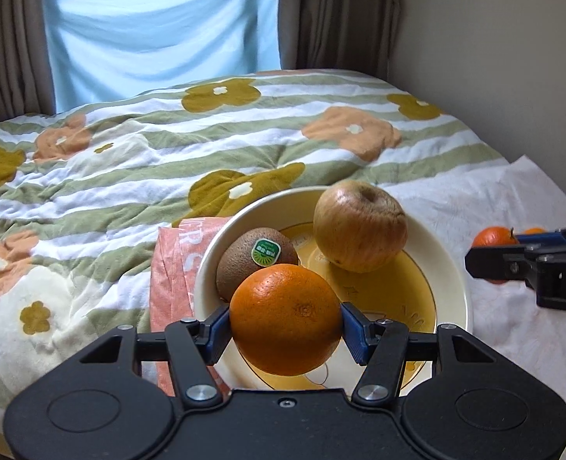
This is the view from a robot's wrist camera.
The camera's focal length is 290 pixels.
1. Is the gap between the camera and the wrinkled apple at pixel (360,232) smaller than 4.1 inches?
No
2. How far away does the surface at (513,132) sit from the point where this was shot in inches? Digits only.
30.2
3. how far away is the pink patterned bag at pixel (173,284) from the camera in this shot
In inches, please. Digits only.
8.3
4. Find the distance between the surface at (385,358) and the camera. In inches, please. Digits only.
3.0
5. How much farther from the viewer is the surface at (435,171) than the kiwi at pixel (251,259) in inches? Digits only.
18.9
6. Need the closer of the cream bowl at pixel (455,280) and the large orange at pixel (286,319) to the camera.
large orange
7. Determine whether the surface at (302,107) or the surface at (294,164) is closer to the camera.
surface at (294,164)
